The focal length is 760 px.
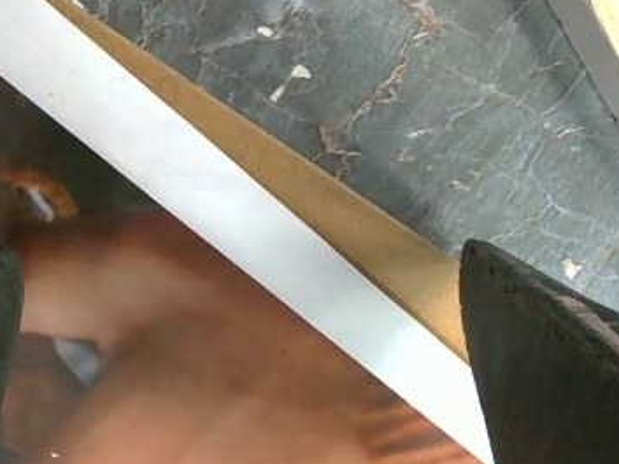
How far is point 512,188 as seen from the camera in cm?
15.9

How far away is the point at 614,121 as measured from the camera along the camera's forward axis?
0.155 meters

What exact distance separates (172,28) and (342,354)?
0.078 m

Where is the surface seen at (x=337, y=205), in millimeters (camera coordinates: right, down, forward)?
(5, -5, 151)

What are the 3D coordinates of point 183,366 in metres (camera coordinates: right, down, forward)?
(-0.027, 0.029, 0.163)

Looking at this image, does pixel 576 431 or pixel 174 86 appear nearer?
pixel 576 431

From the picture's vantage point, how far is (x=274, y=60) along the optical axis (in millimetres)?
140

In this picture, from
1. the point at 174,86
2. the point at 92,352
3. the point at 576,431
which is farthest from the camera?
the point at 92,352

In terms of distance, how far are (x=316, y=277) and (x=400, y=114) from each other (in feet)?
0.122

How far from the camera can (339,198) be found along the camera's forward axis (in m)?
0.151

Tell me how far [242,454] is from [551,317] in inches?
3.62

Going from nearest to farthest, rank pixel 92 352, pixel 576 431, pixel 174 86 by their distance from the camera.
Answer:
pixel 576 431
pixel 174 86
pixel 92 352

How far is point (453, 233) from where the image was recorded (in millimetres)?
162

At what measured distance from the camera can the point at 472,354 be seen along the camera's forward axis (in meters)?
0.144

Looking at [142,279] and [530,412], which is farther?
[142,279]

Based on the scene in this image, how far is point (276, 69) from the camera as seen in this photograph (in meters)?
0.141

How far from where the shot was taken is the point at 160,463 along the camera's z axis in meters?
0.174

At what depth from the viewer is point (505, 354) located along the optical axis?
126 millimetres

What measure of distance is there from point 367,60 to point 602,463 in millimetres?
80

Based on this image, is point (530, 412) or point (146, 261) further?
point (146, 261)

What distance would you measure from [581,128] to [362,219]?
4.7cm

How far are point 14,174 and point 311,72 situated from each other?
0.196 feet

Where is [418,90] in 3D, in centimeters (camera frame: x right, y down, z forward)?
(2.1, -2.8, 14.7)
